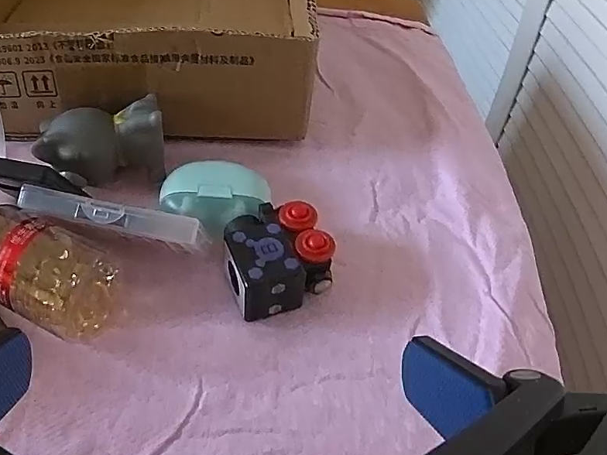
Suppose the image is mirrored across its vertical midline. Is the grey figurine then left or right of centre? Return JSON. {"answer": "right"}
To nest the grey figurine onto the black cube toy, which horizontal direction must the grey figurine move as the camera sees it: right or left? Return JSON. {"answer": "right"}
Sweeping a ruler's edge bottom-to-top across the picture, which object does it meet first, the grey figurine or the black cube toy? Return JSON. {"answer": "the black cube toy"}
A curtain is lowered over the photo from its top edge. Which of the black cube toy or the grey figurine gets covered first? Return JSON. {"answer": "the grey figurine"}
